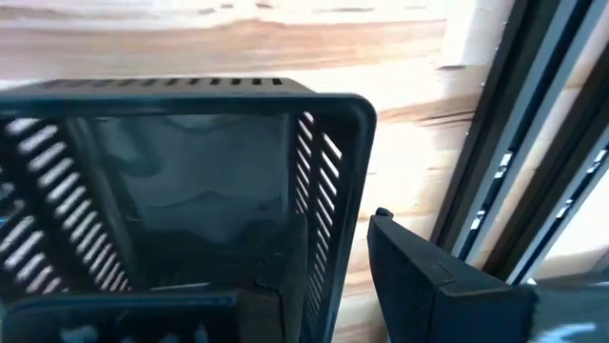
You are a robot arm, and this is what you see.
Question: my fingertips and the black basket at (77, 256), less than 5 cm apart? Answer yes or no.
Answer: no

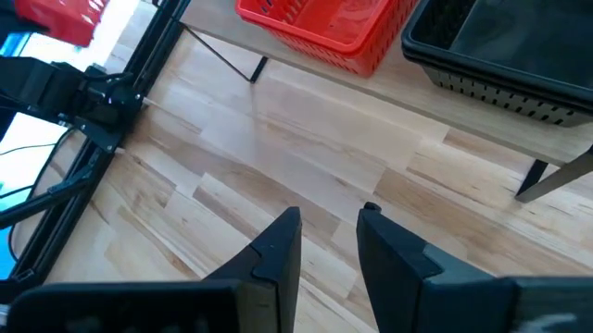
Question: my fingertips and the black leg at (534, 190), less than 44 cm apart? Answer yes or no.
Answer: yes

